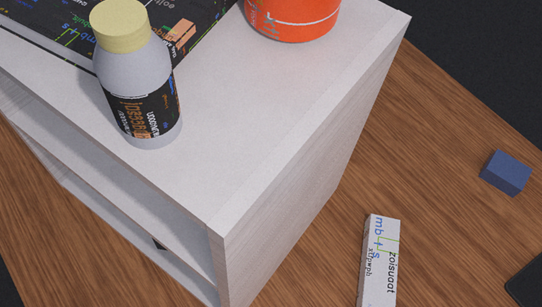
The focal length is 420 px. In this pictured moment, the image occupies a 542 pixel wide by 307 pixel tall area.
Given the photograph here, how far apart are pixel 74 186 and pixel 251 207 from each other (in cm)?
47.3

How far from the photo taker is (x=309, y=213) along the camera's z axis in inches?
23.07

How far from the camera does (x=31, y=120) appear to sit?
0.515m

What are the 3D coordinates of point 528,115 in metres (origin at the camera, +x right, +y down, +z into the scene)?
(1.038, -0.151, 1.692)

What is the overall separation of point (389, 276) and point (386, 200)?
0.465 feet

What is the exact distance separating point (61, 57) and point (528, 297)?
680mm

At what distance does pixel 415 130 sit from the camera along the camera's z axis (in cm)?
77.6

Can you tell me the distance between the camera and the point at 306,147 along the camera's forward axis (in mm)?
329

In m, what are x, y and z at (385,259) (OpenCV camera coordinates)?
(0.164, 0.153, 0.609)

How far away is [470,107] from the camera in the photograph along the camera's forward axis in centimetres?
81.3

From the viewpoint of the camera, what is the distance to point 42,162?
60.5cm

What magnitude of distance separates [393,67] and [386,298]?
1.548 ft

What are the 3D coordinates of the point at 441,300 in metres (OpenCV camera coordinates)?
(0.251, 0.216, 0.621)

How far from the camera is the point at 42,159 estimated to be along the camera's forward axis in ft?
1.977

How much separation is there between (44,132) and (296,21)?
344mm

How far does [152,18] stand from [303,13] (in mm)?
121

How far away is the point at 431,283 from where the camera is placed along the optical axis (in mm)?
634

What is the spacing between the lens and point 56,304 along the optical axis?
587 millimetres
